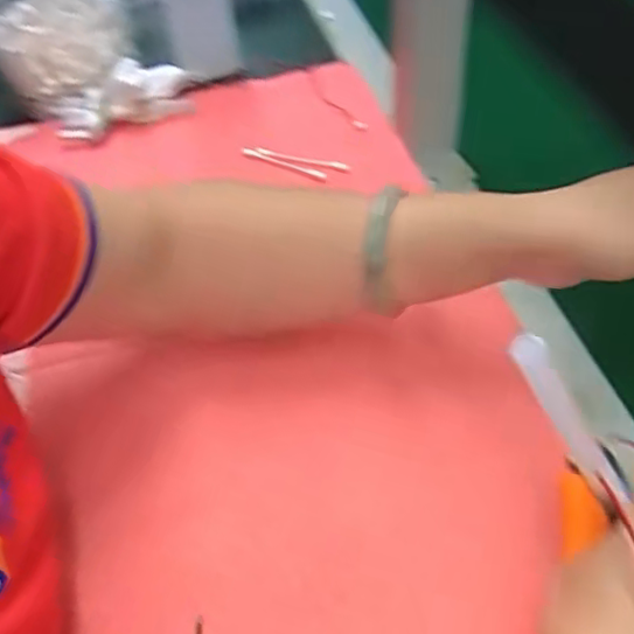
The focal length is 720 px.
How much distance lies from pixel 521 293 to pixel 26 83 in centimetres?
44.8

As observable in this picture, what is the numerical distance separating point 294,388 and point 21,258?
168 millimetres

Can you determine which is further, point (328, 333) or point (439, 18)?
point (439, 18)

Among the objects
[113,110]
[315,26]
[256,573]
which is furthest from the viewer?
[315,26]

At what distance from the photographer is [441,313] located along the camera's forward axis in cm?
42.5

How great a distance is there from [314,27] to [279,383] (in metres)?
0.421

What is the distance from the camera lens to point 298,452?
386 millimetres

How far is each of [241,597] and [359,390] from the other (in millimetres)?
127

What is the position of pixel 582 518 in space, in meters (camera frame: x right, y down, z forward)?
(0.111, 0.085, 0.297)

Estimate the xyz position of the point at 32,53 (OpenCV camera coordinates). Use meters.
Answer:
(-0.234, -0.217, 0.600)

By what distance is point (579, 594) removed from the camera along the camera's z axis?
256 millimetres

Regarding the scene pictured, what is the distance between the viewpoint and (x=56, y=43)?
0.603m

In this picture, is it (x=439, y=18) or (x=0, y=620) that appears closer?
(x=0, y=620)

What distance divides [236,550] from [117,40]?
45.4 cm

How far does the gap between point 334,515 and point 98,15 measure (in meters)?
0.481

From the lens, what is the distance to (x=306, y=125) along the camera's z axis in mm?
591

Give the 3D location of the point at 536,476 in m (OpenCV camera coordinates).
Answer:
(0.113, 0.083, 0.366)

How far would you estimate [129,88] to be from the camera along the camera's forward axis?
576 mm

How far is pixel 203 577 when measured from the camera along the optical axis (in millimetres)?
342

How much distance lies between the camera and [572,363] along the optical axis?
41.1cm

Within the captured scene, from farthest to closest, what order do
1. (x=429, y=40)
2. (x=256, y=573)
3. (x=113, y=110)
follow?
(x=429, y=40) > (x=113, y=110) > (x=256, y=573)

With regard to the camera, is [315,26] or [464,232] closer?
[464,232]

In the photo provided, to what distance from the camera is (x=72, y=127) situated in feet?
1.888
